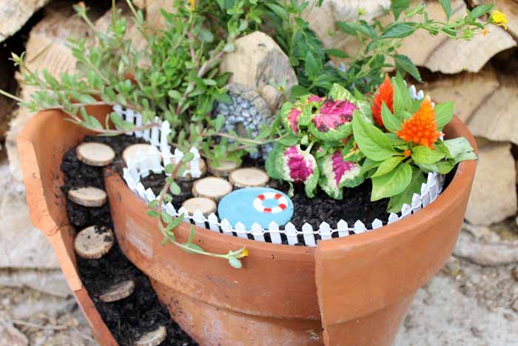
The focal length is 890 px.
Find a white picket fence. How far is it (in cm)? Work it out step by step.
Pixel: (255, 230)
Edge pixels: (124, 170), (433, 201)
Size in the image = √((433 - 124)² + (201 - 170)²) = 311 px
Actual size ≈ 21.8 cm
Distance = focal length × actual size / size in the image = 890 × 21.8 / 311 = 62.4 cm
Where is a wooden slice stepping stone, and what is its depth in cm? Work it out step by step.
Pixel: (93, 242)
Edge pixels: (74, 248), (112, 235)
Size in the image = √((112 - 74)² + (248 - 235)²) = 40 px
Actual size ≈ 3.2 cm
Distance = focal length × actual size / size in the image = 890 × 3.2 / 40 = 71.2 cm
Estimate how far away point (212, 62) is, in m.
0.70
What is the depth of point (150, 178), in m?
0.69
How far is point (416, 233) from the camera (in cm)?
57.5
